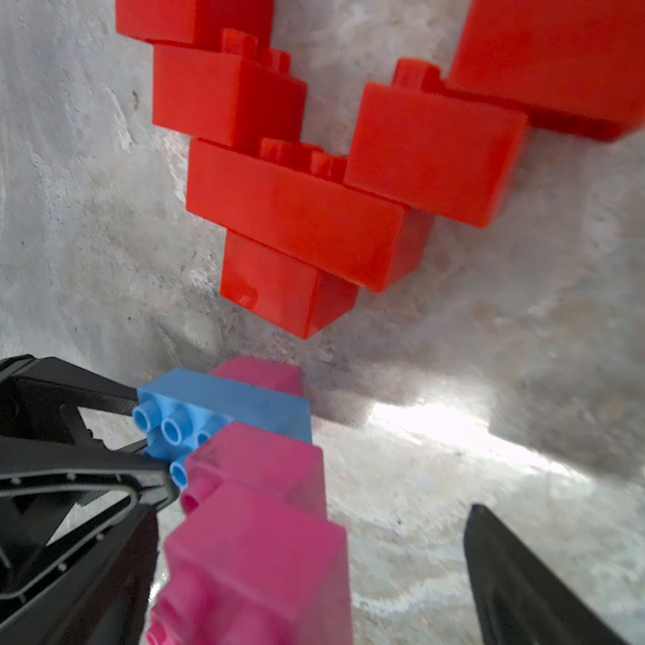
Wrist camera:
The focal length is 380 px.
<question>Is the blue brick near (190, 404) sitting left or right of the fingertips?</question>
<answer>left</answer>
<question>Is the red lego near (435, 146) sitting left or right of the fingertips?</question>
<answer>right</answer>
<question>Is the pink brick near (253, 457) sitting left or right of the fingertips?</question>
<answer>left</answer>
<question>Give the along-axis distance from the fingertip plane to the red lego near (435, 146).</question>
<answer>1.7 centimetres</answer>
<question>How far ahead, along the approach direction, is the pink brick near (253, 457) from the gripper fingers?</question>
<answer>1.0 centimetres</answer>
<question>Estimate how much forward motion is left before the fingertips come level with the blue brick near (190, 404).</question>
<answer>3.6 centimetres</answer>
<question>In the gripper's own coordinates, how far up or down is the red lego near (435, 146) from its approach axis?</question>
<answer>up: 8.2 centimetres</answer>
